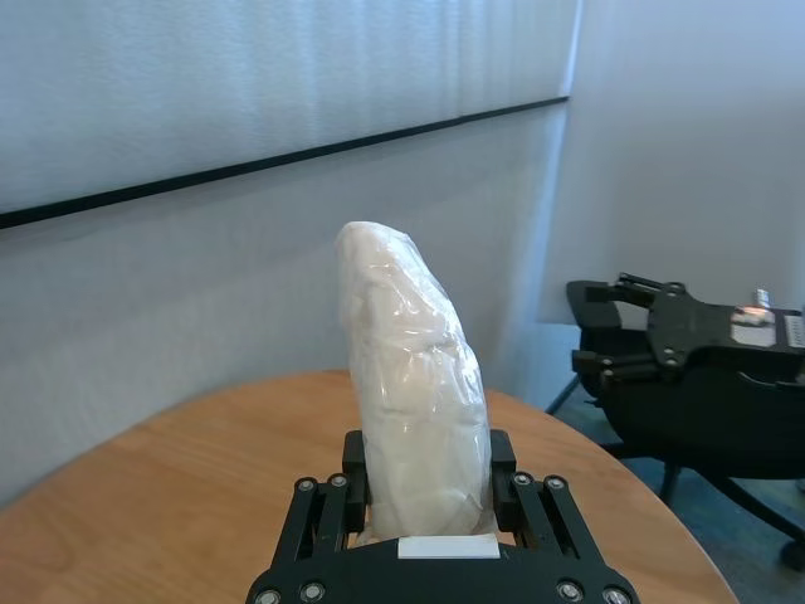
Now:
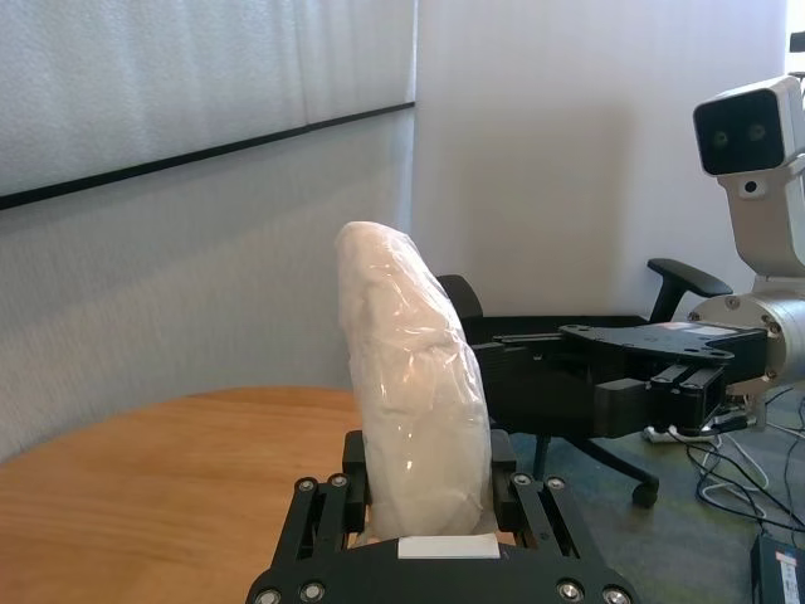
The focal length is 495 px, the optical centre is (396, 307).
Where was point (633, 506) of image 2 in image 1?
[780, 565]
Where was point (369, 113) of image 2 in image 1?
[520, 107]
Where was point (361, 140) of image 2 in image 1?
[509, 134]
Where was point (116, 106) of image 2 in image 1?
[295, 94]
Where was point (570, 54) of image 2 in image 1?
[761, 42]
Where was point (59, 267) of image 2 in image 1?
[234, 239]
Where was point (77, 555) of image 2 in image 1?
[232, 498]
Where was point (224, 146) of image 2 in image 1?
[382, 135]
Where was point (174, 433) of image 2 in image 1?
[316, 403]
